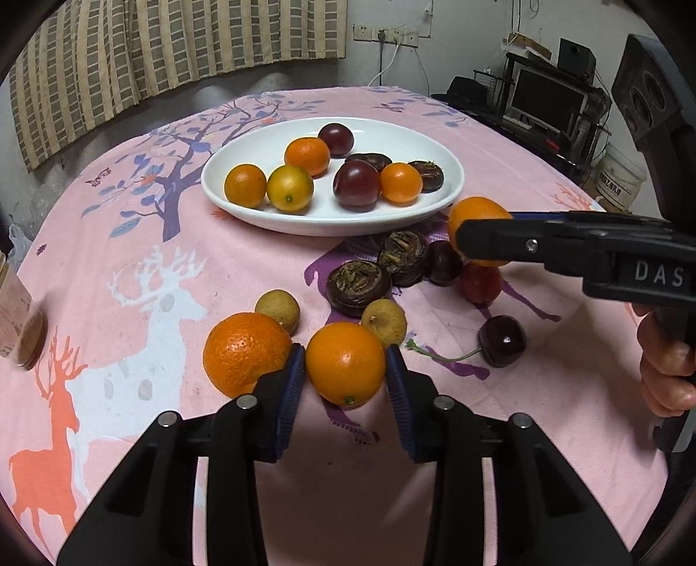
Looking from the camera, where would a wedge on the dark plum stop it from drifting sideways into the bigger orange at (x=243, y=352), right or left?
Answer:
left
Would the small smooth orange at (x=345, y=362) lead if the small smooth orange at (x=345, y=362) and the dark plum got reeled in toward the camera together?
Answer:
yes
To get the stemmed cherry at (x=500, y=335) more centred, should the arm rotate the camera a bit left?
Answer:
no
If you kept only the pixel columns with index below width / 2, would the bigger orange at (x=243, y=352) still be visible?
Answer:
yes
